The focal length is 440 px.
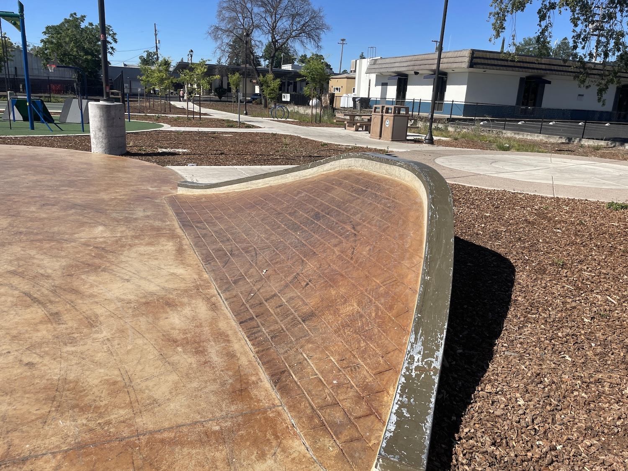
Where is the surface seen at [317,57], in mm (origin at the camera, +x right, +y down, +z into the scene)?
(277, -13820, 34625)

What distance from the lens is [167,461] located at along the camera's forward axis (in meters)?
2.31

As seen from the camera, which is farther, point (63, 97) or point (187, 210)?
point (63, 97)

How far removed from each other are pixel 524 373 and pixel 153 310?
2973 millimetres

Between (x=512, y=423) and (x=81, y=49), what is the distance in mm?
83951

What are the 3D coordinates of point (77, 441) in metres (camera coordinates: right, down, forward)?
(-1.28, 1.11, 2.40)

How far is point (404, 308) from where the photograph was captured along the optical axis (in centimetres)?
325

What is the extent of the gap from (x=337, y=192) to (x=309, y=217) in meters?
0.57

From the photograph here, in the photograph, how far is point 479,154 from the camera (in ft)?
51.2

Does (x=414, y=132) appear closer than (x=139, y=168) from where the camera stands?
No

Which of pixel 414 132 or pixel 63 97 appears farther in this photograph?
pixel 63 97

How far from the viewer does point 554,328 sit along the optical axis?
363 centimetres

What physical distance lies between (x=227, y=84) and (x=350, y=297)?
76750 millimetres

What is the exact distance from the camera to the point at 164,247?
538 cm

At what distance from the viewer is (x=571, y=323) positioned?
371 cm

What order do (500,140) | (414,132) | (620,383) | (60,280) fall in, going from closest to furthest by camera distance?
(620,383)
(60,280)
(500,140)
(414,132)

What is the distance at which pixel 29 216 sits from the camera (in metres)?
6.14

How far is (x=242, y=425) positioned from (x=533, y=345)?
226 cm

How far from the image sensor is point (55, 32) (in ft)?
249

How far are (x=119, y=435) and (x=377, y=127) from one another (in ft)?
64.5

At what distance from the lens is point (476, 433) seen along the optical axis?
100 inches

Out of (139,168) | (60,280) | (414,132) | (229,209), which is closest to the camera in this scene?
(60,280)

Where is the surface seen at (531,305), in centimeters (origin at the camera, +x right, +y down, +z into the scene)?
(195, 63, 400)
